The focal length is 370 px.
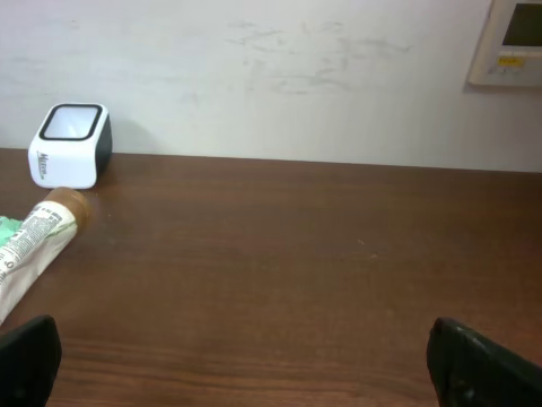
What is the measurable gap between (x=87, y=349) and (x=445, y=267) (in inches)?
14.19

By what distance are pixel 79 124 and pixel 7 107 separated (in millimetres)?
180

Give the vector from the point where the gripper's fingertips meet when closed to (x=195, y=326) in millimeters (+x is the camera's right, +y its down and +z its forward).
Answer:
(-55, 69, 211)

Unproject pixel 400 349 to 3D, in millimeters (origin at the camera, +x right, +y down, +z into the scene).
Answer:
(104, 118, 306)

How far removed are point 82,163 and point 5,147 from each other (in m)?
0.25

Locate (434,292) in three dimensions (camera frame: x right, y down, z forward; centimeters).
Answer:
(15.8, 8.7, 37.2)

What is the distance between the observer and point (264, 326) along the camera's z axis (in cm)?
31.4

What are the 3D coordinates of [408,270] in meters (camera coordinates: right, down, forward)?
(0.143, 0.071, 0.398)

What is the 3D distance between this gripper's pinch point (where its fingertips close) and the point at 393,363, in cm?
24.2

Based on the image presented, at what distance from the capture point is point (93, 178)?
0.48m

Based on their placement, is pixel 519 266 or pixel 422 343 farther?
pixel 519 266

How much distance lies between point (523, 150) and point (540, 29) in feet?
0.63

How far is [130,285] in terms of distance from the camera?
13.39 inches

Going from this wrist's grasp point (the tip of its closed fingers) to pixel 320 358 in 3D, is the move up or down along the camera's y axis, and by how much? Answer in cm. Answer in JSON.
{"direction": "down", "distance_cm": 8.7}

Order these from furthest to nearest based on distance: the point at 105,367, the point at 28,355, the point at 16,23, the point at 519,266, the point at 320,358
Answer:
1. the point at 16,23
2. the point at 519,266
3. the point at 320,358
4. the point at 105,367
5. the point at 28,355

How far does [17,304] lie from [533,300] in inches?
19.06

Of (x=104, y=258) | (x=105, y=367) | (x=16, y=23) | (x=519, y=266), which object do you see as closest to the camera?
(x=105, y=367)

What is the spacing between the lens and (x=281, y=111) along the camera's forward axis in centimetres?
59.5

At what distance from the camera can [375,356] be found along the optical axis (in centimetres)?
29.7

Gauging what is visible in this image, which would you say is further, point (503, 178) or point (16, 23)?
point (503, 178)

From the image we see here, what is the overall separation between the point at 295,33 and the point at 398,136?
0.24m

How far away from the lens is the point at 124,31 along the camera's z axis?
1.712ft

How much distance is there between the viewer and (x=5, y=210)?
0.43 metres

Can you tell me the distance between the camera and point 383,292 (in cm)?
36.6

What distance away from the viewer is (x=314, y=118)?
0.60m

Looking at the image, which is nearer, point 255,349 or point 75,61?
point 255,349

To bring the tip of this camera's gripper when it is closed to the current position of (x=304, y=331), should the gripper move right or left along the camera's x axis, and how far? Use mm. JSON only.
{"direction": "right", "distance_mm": 36}
